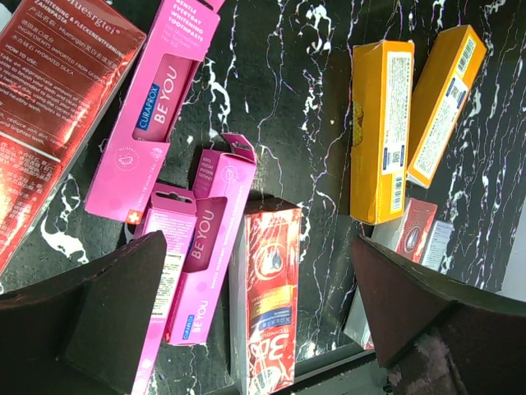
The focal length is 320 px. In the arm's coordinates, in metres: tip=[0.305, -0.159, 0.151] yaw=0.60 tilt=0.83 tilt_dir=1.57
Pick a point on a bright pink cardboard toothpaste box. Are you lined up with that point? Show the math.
Bright pink cardboard toothpaste box: at (170, 210)
Going straight down, the gripper lands at: (179, 196)
Gap right in the image ~ -0.011 m
Gap up in the image ~ -0.007 m
Image right, in the arm's axes = (cos(yaw), sin(yaw)) = (cos(0.60), sin(0.60)) = (0.825, 0.565)
Image up, in the arm's axes = (-sin(yaw), cos(yaw)) = (-0.565, 0.825)
Move = gap right * image right + gap up * image up = -0.011 * (0.825, 0.565) + (-0.007) * (-0.565, 0.825) = (-0.005, -0.012) m
New position = tip + move = (0.305, -0.159) + (-0.005, -0.012) = (0.300, -0.171) m
Distance to move = sqrt((-0.005)**2 + (-0.012)**2) = 0.013 m
Lined up (within 0.02 m)? 0.013 < 0.02, so yes
